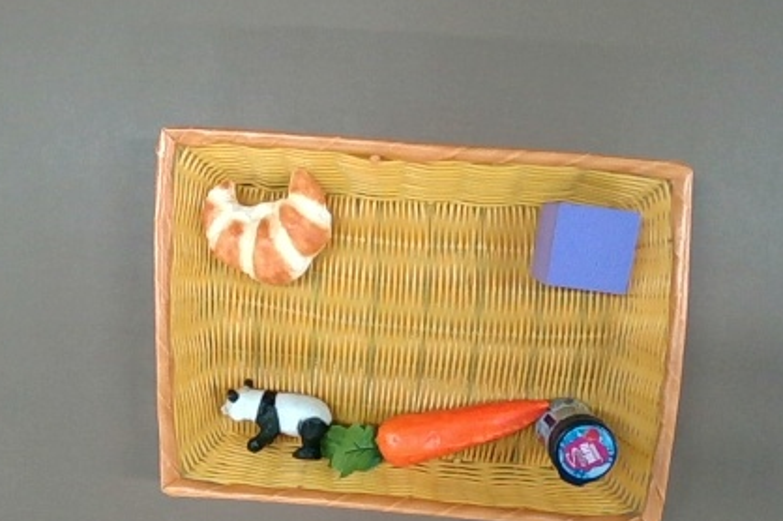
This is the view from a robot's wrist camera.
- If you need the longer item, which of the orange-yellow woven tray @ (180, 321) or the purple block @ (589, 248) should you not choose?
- the purple block
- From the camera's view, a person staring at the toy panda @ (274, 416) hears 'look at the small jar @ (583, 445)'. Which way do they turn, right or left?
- right
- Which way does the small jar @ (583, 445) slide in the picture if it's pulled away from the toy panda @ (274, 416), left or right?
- right
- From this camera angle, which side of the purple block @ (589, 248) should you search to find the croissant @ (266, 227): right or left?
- left
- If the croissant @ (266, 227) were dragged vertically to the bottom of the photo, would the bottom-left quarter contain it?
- yes
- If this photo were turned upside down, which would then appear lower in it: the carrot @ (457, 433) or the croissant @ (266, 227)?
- the croissant
